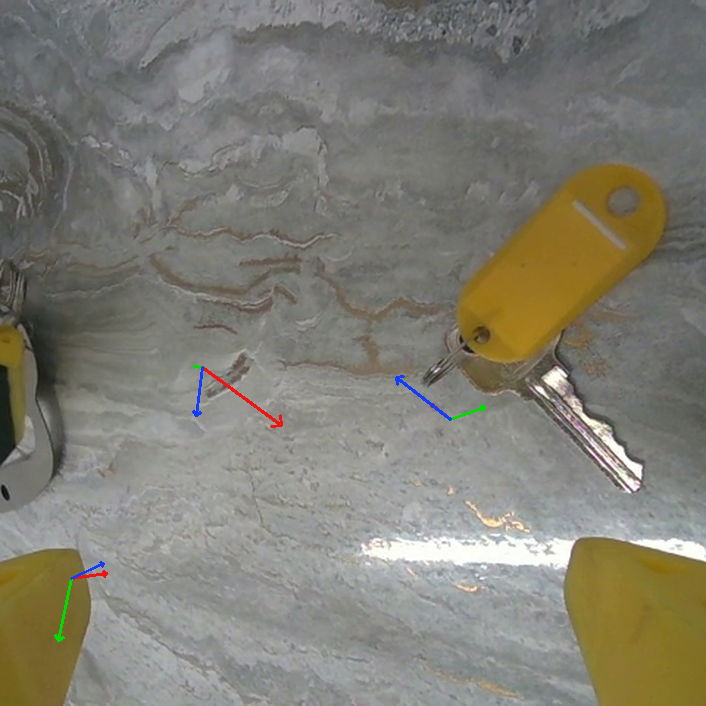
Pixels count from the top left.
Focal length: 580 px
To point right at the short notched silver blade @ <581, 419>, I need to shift 2.2 inches right and 0.2 inches up.
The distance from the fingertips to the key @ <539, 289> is 2.9 inches.
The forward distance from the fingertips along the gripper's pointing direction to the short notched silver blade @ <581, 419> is 1.5 inches.
